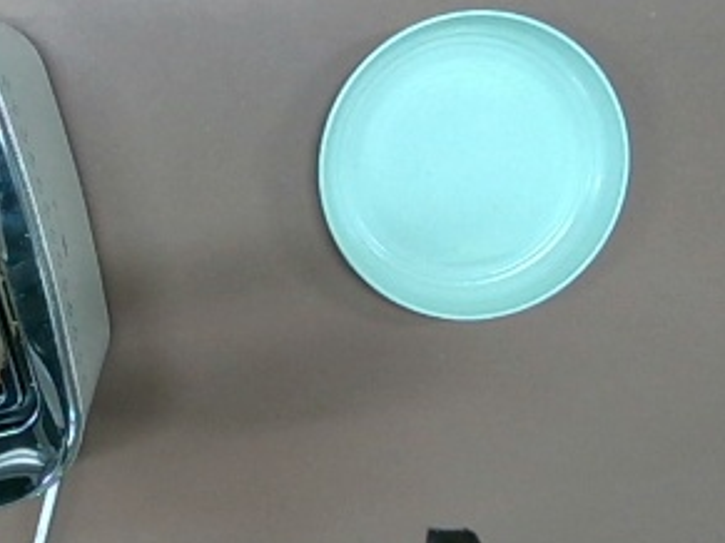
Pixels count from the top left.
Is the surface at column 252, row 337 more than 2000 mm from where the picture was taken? nope
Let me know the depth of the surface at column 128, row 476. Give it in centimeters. about 66.2 cm
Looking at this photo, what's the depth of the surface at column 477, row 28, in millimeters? about 615 mm
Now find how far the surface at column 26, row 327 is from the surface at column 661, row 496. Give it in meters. about 0.479 m
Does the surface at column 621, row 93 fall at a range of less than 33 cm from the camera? nope
